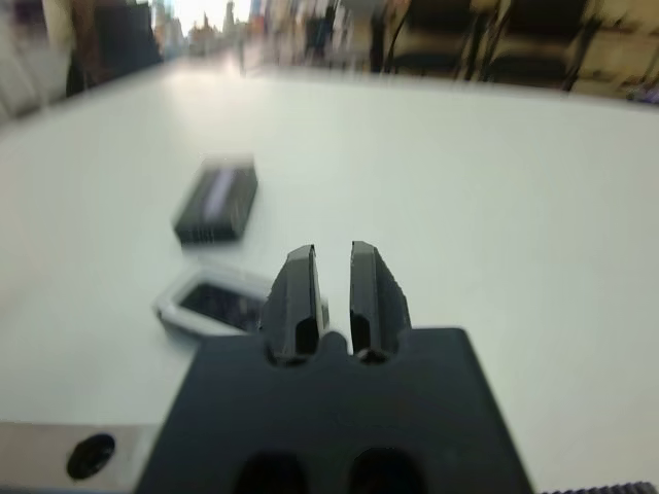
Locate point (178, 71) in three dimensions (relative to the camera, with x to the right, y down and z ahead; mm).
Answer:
(-407, -486, 764)

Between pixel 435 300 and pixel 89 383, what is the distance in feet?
0.767

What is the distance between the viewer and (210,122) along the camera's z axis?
0.498 m

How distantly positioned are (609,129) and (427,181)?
0.979 ft

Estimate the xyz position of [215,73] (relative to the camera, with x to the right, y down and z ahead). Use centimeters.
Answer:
(-29.7, -45.4, 72.5)

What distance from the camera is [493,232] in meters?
0.270

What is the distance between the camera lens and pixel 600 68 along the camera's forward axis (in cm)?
202.8

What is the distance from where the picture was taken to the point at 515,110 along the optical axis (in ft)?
1.536

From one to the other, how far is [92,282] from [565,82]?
2.767 metres

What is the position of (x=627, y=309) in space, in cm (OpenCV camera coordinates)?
(19.7, 3.1, 20.6)

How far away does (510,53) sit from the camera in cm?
205.1

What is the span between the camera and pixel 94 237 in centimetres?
29.5

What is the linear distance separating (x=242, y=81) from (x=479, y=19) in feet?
7.250

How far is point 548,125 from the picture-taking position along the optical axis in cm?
42.7

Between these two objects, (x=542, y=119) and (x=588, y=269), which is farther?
(x=542, y=119)

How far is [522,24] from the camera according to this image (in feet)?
6.554

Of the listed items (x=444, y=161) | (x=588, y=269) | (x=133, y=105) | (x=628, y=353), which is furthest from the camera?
(x=133, y=105)

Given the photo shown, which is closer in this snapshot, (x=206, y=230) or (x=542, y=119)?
(x=206, y=230)

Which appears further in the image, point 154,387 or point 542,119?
point 542,119

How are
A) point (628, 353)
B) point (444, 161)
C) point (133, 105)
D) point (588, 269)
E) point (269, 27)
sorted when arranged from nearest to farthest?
point (628, 353), point (588, 269), point (444, 161), point (133, 105), point (269, 27)

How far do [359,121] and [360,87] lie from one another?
0.563 ft

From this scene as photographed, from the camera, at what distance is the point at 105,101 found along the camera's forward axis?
631mm

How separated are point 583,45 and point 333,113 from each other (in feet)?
7.905
